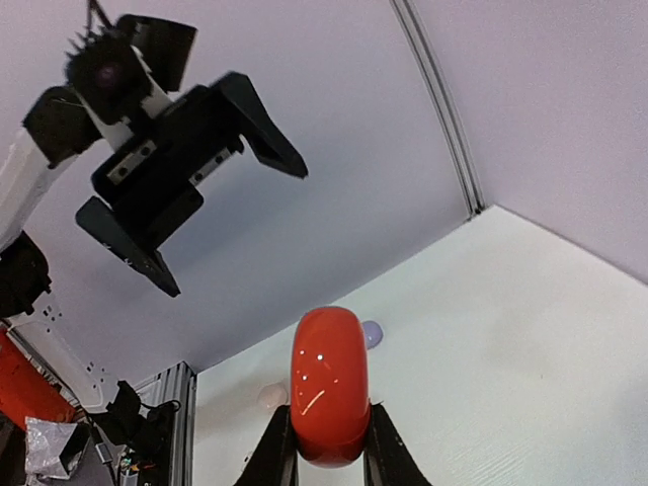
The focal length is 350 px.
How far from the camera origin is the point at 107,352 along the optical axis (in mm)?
641

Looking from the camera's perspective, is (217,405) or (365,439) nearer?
(365,439)

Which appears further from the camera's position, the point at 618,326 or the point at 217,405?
the point at 217,405

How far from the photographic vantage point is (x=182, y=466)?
1.426 ft

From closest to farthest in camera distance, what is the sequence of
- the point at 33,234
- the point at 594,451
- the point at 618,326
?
the point at 594,451 → the point at 618,326 → the point at 33,234

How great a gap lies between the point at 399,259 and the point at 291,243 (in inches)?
9.19

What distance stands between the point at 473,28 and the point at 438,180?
32.1 cm

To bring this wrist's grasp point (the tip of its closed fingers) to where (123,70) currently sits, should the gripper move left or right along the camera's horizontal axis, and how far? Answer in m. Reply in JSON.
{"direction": "left", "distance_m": 0.104}

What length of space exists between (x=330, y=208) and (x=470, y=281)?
282mm

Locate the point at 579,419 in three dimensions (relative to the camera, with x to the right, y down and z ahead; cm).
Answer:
(26.2, 18.3, 25.7)

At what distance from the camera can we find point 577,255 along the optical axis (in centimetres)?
42.8

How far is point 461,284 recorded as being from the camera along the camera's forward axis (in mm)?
514

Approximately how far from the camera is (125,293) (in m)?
0.603

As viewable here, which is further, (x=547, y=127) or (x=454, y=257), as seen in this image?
(x=454, y=257)

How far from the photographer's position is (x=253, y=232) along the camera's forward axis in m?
0.620

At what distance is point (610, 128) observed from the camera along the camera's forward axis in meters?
0.290

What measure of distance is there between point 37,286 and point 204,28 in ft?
1.502

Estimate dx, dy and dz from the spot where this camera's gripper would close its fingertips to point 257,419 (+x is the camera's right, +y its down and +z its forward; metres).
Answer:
(-0.104, 0.216, 0.376)

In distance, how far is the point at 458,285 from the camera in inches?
20.34

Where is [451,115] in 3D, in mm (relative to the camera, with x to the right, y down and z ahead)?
(238, -239, 598)

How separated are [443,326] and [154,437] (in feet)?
1.641

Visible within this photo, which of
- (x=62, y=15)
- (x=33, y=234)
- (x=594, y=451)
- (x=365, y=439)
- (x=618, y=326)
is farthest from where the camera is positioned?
(x=33, y=234)

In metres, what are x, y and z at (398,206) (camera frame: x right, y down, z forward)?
(0.144, -0.071, 0.670)

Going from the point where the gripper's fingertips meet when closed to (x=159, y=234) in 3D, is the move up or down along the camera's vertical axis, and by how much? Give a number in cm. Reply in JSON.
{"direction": "up", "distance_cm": 5.8}

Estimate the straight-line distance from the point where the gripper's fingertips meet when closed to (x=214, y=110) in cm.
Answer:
18.5

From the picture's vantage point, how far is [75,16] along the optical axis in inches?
15.34

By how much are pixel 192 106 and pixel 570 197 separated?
1.628 ft
